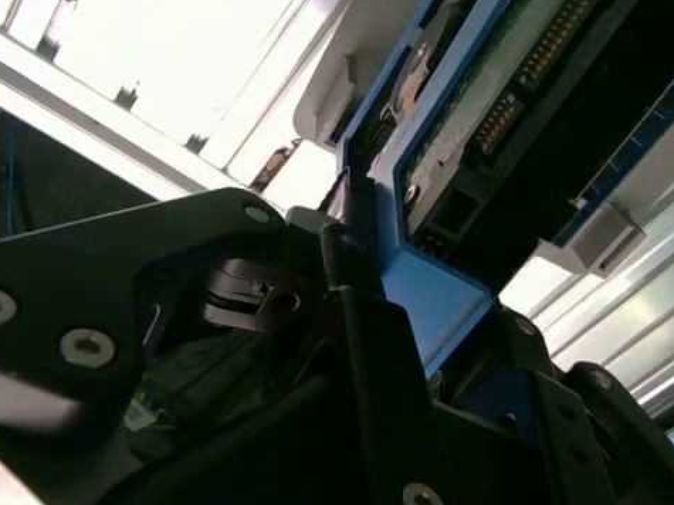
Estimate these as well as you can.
In terms of distance from the camera, by what margin does the point at column 48, row 173 exceed the point at column 389, row 290? Use a full sentence.
The extra depth of the point at column 48, row 173 over the point at column 389, row 290 is 107.3 cm.

In terms of distance from the camera, by what margin does the point at column 41, row 170 exceed the point at column 205, row 285? Use a full sentence.
The extra depth of the point at column 41, row 170 over the point at column 205, row 285 is 108.6 cm.

In terms of distance from the camera, by what margin does the point at column 449, row 77 exceed the point at column 358, row 324? Use a full sentence.
The extra depth of the point at column 449, row 77 over the point at column 358, row 324 is 5.1 cm.

Need depth of the point at column 450, row 413 from the camera. Use a full sentence.
From the viewpoint of this photo, the point at column 450, row 413 is 9.2 cm away.

Distance, the point at column 358, row 324 to the point at column 449, row 77? Use a full sentence.
The point at column 449, row 77 lies at a distance from the point at column 358, row 324 of about 8.0 cm.

